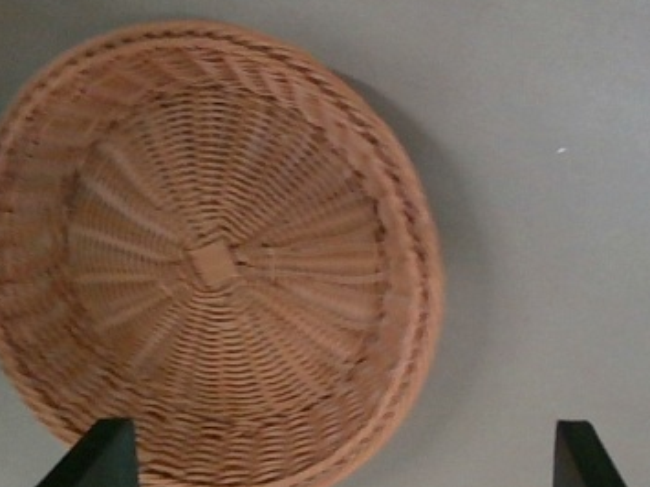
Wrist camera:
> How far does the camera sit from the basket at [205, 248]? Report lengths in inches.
about 17.6 in
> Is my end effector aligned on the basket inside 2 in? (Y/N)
N
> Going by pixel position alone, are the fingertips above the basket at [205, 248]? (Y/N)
N
